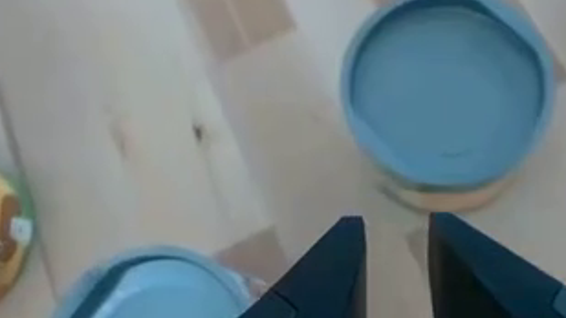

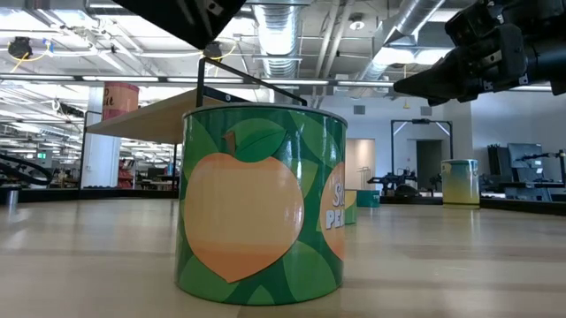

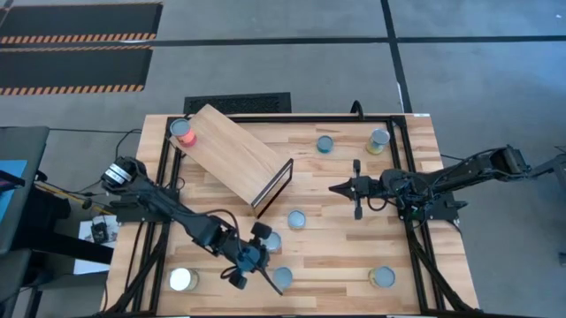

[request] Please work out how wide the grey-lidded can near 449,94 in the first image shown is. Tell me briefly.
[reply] It measures about 6.4 centimeters.
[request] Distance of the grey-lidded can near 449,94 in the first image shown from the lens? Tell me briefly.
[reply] The grey-lidded can near 449,94 in the first image shown sits about 18.6 centimeters away.
